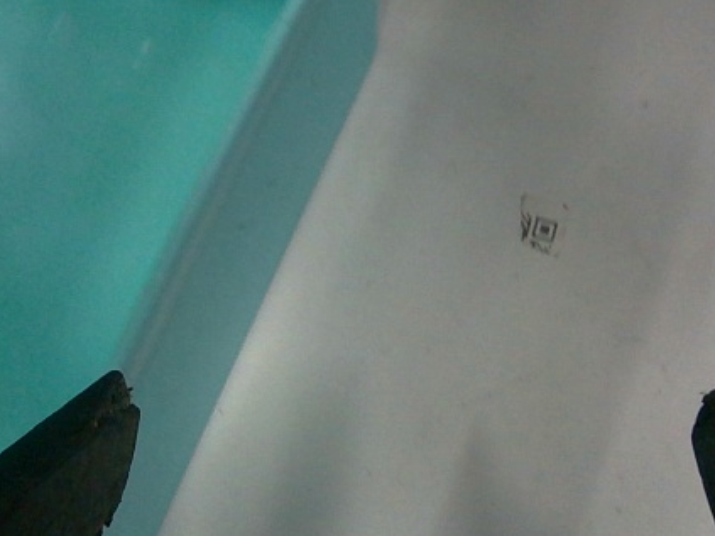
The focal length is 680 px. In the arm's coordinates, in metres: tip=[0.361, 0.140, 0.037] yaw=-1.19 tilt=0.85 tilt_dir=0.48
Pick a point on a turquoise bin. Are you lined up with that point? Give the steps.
Turquoise bin: at (87, 38)
Going straight down, the gripper lands at: (430, 437)
Gap right in the image ≈ -0.141 m
Gap up in the image ≈ 0.162 m
Image right, in the arm's axes = (cos(yaw), sin(yaw)) = (cos(-1.19), sin(-1.19)) = (0.372, -0.928)
Image up, in the arm's axes = (-sin(yaw), cos(yaw)) = (0.928, 0.372)
Move = gap right × image right + gap up × image up = -0.141 × (0.372, -0.928) + 0.162 × (0.928, 0.372) = (0.098, 0.191) m
New position = tip + move = (0.361, 0.140) + (0.098, 0.191) = (0.459, 0.331) m
Length of the move = √(0.098² + 0.191²) = 0.215 m
Lined up (within 0.02 m)? 0.215 ≥ 0.02, so no
